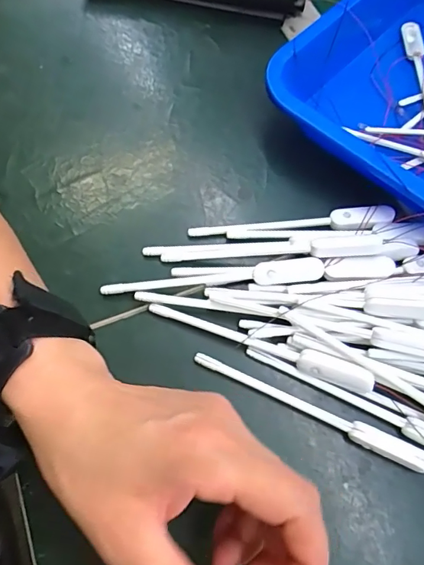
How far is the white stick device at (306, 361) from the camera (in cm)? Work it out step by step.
Opposite edges: (153, 313), (375, 380)
Actual size ≈ 14.5 cm
Size in the image = √((375 - 153)² + (380 - 313)²) = 232 px
Focal length ≈ 460 px
Distance from the camera = focal length · actual size / size in the image = 460 · 14.5 / 232 = 28.8 cm
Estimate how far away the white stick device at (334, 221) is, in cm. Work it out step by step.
Opposite edges: (188, 231), (394, 216)
Actual size ≈ 14.6 cm
Size in the image = √((394 - 188)² + (231 - 216)²) = 207 px
Distance from the camera = focal length · actual size / size in the image = 460 · 14.6 / 207 = 32.4 cm
